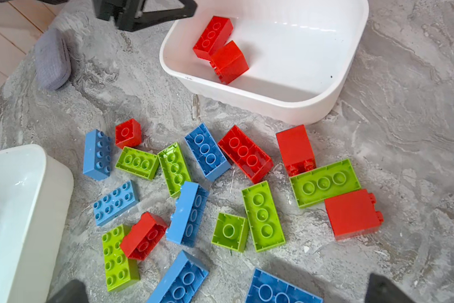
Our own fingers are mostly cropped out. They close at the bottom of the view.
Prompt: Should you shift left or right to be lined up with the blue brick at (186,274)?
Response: Left, that's it.

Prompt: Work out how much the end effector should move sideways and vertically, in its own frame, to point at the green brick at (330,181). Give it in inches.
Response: It's 4.5 inches to the right and 3.3 inches down in the gripper's frame.

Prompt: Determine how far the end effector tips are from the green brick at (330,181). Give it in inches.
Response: Around 8.8 inches to the green brick at (330,181).

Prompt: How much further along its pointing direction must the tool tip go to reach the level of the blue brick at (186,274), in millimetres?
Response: About 136 millimetres.

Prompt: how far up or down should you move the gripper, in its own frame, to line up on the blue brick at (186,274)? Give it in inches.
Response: For the arm to point straight at the blue brick at (186,274), its up/down shift in the gripper's own frame is 6.4 inches down.

